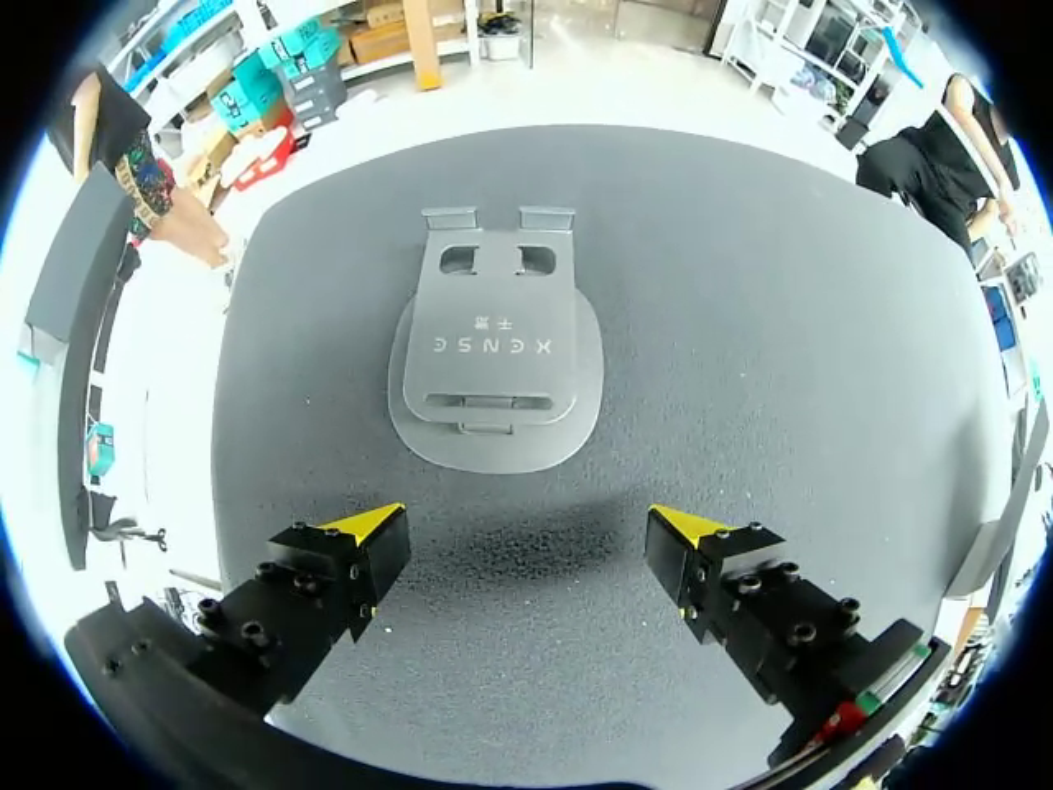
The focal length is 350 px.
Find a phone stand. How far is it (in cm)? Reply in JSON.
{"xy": [492, 353], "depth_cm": 11.6}
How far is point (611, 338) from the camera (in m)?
0.14
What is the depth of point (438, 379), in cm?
11.3
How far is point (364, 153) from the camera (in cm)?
17.5
